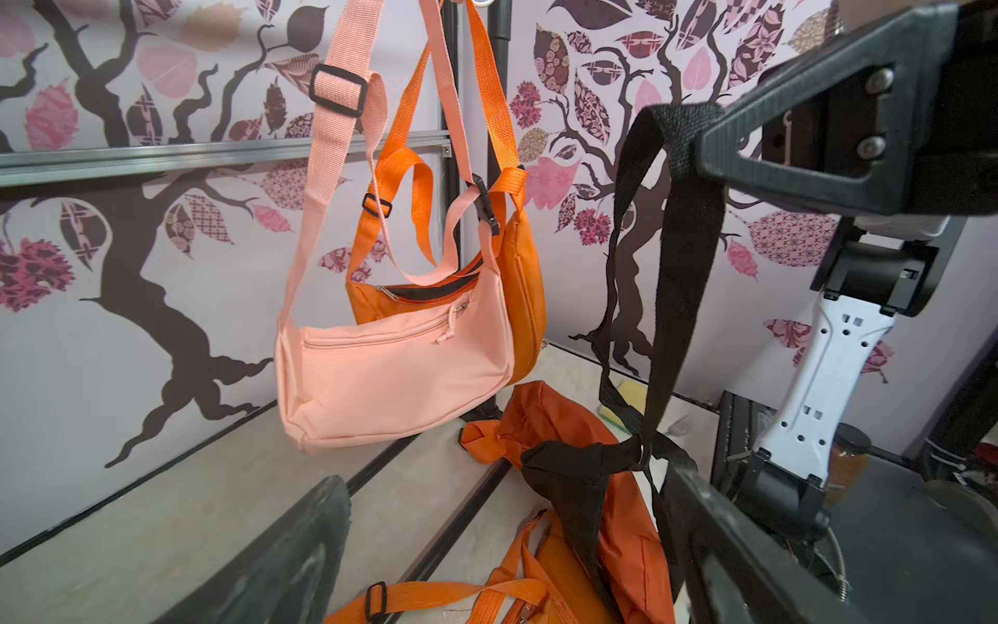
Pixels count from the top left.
Question: Looking at this image, which object is farther from the gripper's fingertips: the peach bag at (372,382) or the orange bag at (376,302)?
Answer: orange bag

Question: Quick one: in the image, is the strap at (351,44) down or up from the peach bag at (372,382)?
Answer: up

Question: i need to know: does the orange bag at (376,302) go farther from the camera or closer to the camera when it's moved to the strap at (351,44)?
Answer: closer

Question: Does the strap at (351,44) have to be shifted right or left in the frame to come in line with the gripper?
Answer: right

